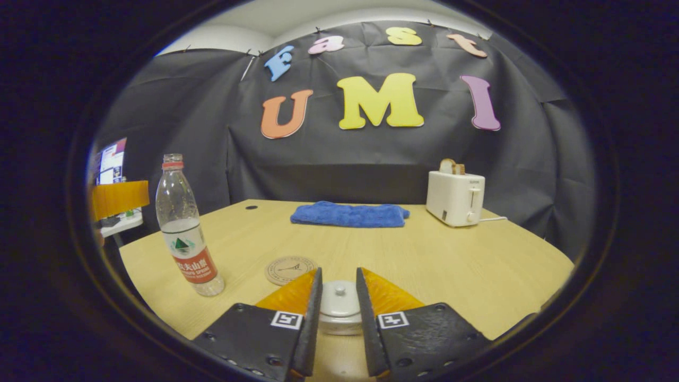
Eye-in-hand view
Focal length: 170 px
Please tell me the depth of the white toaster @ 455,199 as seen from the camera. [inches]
16.1 in
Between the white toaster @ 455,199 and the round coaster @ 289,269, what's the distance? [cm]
45.9 cm
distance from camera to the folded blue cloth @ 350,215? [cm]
56.4 cm
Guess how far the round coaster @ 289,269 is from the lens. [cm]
28.1 cm
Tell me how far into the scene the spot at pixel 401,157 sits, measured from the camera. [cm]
65.2 cm
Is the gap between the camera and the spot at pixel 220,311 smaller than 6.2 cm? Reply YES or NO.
NO
